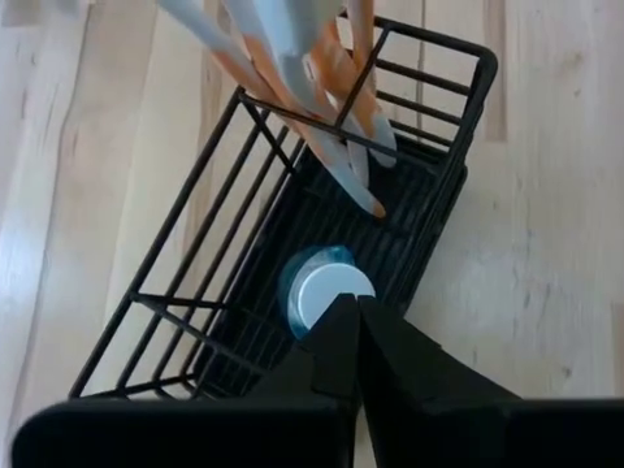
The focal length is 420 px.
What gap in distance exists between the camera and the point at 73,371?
0.788 feet

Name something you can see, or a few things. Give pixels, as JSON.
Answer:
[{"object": "white cap", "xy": [328, 290]}]

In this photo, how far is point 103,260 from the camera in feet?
0.826

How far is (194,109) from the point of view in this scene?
0.261 meters

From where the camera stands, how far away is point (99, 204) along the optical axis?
0.261 m

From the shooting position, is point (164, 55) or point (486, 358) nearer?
point (486, 358)

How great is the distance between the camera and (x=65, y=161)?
27.4 cm

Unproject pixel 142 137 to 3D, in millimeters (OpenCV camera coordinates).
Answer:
(-106, -61, 265)

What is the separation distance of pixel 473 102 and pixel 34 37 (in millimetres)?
325

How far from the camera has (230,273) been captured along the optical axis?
22.9 cm

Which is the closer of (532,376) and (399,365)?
(399,365)

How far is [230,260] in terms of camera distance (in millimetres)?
233

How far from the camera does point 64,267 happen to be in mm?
257

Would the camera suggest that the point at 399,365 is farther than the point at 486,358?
No

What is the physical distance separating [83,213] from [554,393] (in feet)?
0.904

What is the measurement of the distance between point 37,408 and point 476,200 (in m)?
0.270

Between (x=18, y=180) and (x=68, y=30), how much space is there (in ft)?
0.368

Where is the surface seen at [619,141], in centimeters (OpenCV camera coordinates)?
(15.1, -4.6, 20.3)
